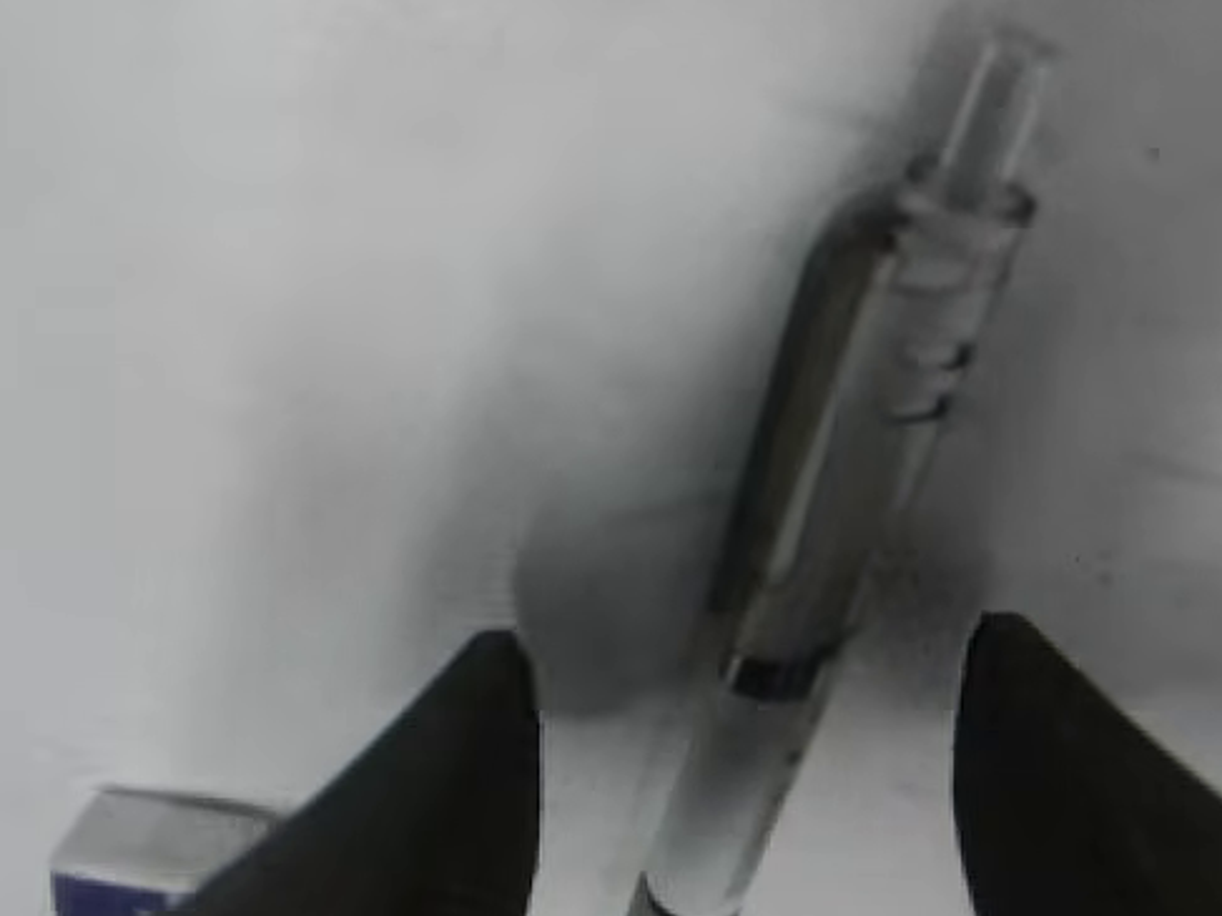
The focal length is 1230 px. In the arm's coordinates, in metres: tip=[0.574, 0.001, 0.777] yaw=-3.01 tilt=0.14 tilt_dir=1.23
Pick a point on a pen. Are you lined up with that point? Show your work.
Pen: pixel (821, 588)
Going straight down, the gripper lands at: (752, 690)
Offset right in the picture ≈ 0.006 m
Offset up in the picture ≈ 0.012 m
Picture right, in the arm's axes = (cos(yaw), sin(yaw)) = (cos(-3.01), sin(-3.01)) = (-0.991, -0.131)
Picture up, in the arm's axes = (-sin(yaw), cos(yaw)) = (0.131, -0.991)
Move = offset right × picture right + offset up × picture up = 0.006 × (-0.991, -0.131) + 0.012 × (0.131, -0.991) = (-0.004, -0.013) m
Target = tip + move = (0.574, 0.001) + (-0.004, -0.013) = (0.570, -0.012) m
Length of the move = √((-0.004)² + (-0.013)²) = 0.014 m
Lined up (within 0.02 m)? 0.014 < 0.02, so yes
